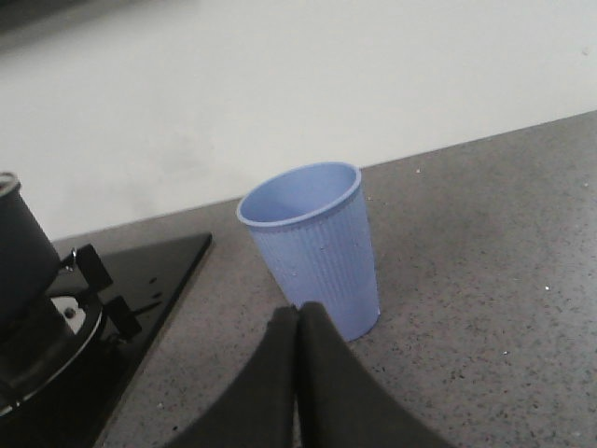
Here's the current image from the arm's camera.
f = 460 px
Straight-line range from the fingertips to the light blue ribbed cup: 13.7 cm.
